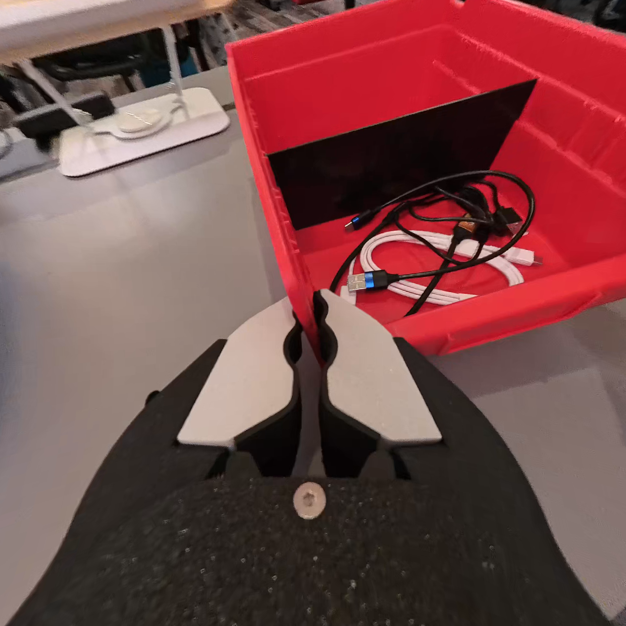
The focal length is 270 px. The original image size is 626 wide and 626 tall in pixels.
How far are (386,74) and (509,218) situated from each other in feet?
0.649

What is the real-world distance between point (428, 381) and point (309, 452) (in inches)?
4.24

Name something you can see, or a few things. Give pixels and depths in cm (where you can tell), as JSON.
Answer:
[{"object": "blue-collared plug", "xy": [367, 280], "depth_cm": 19.2}, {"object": "grey table", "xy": [116, 272], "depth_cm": 24.9}, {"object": "coiled white cable", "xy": [392, 237]}, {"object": "red plastic bin", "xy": [512, 306], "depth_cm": 12.8}, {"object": "black divider", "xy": [392, 168], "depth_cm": 21.4}]

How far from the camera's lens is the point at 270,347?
0.091 meters

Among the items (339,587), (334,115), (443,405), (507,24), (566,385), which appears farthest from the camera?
(334,115)

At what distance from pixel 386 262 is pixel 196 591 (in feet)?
0.691

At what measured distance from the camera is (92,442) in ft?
0.565

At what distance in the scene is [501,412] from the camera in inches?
6.28

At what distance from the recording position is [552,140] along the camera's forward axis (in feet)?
0.608

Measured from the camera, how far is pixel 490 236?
0.213 meters

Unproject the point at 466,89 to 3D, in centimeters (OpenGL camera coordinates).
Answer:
(13.9, 20.2, -24.3)

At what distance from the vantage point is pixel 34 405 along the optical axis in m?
0.189

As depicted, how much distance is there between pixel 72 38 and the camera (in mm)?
246

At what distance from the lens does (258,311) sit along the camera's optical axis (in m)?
0.213

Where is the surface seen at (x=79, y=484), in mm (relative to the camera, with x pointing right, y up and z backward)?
(-139, -103, -160)

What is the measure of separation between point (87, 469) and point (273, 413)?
175mm

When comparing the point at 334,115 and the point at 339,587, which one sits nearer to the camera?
the point at 339,587

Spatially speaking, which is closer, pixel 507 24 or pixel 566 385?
pixel 566 385
